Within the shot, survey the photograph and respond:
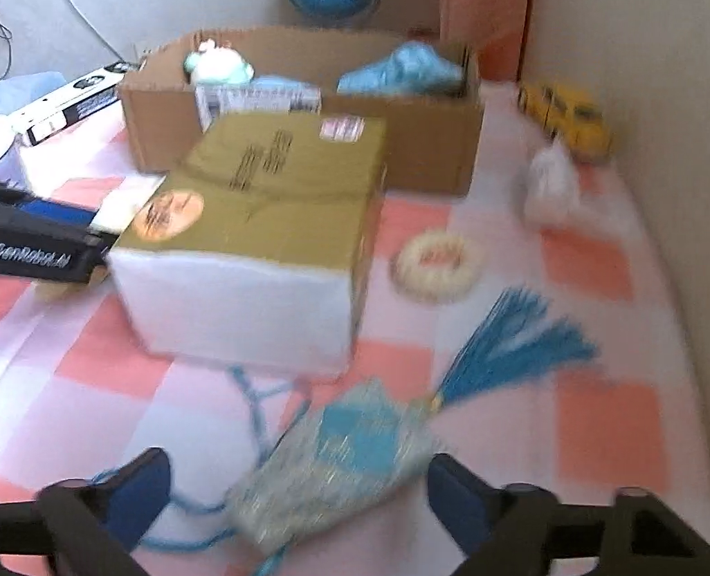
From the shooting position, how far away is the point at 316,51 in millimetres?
382

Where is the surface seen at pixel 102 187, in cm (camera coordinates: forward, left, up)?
(33.0, 17.6, 7.5)

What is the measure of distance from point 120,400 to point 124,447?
0.025 meters

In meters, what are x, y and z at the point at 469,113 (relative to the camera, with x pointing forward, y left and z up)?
(0.272, -0.065, 0.098)

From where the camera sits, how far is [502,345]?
8.84 inches

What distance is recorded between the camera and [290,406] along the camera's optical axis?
0.201 meters

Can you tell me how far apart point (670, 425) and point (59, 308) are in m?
0.306

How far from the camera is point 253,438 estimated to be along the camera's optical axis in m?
0.189

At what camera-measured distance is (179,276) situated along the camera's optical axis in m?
0.182

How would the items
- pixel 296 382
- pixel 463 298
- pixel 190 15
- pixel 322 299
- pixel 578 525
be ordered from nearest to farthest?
1. pixel 578 525
2. pixel 322 299
3. pixel 296 382
4. pixel 463 298
5. pixel 190 15

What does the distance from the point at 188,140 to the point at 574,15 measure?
0.484 metres

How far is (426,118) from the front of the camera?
0.277 metres

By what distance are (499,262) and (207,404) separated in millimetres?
167

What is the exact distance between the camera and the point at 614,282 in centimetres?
26.5

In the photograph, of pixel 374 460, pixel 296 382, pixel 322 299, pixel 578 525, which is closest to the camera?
pixel 578 525

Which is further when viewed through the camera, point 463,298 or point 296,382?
point 463,298

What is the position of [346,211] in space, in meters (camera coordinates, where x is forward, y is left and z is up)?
(0.198, 0.003, 0.029)

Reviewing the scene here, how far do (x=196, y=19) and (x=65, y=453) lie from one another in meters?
1.348

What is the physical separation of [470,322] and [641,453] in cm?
10.0

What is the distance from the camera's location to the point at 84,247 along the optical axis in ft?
0.609

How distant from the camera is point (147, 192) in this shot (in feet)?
1.050

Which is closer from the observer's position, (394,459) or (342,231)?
(394,459)

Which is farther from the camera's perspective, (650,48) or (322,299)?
(650,48)
